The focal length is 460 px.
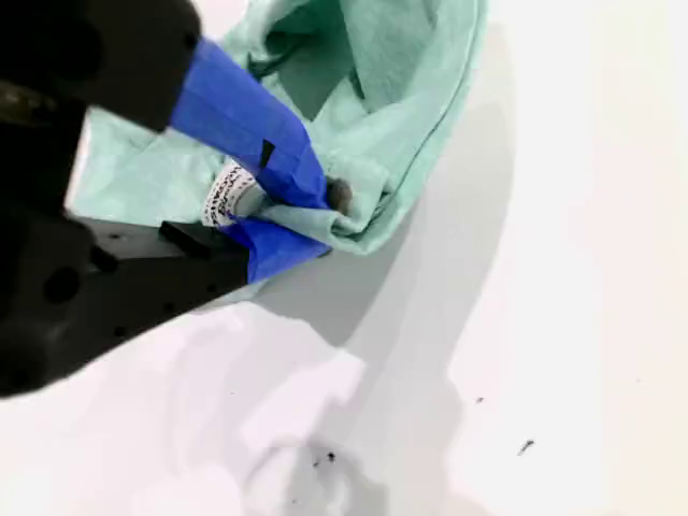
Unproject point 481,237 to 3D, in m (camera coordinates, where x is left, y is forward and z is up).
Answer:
(-0.037, 0.150, 0.004)

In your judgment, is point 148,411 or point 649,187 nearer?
point 649,187

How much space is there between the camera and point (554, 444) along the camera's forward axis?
0.433 ft

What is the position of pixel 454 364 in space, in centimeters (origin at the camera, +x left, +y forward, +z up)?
(-2.8, 14.9, -4.1)

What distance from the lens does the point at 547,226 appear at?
0.459 feet

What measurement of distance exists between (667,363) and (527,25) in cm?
11.7

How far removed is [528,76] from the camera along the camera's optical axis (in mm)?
148

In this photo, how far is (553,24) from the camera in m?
0.15

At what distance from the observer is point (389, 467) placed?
0.517 ft

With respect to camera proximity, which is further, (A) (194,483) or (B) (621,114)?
(A) (194,483)

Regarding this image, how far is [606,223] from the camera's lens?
0.432 feet

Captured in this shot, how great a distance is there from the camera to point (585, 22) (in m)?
0.14

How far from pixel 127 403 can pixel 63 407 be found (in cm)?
5.5

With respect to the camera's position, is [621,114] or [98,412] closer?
[621,114]

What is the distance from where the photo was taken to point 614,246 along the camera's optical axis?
13.0 cm

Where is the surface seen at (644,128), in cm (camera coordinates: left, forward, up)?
(-7.6, 12.9, 3.6)

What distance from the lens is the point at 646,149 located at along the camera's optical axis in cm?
12.8

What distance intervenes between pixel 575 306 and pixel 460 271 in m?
0.04

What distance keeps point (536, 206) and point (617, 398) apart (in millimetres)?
62

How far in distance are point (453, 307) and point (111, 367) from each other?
0.19 m

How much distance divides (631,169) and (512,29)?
0.06 m
